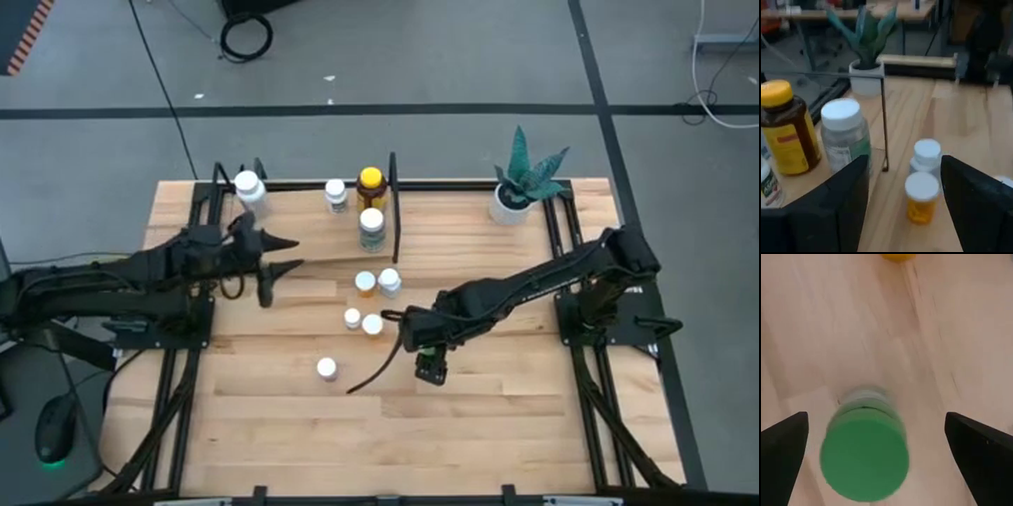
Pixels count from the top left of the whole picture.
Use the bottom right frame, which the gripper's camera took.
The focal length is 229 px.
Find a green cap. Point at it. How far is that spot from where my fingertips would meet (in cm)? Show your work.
Where the fingertips would meet: pixel (880, 420), depth ≈ 10.9 cm
Green cap: pixel (865, 453), depth ≈ 10.4 cm
Forward = object depth − fingertip depth = 10.4 − 10.9 = -0.5 cm
Right of the fingertips ≈ -0.7 cm
Down from the fingertips ≈ 1.5 cm
Total distance = √(forward² + right² + down²) = √((-0.5)² + (-0.7)² + 1.5²) = 1.7 cm
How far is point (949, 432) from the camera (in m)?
0.103
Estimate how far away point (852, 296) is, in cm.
19.3
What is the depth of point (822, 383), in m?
0.203
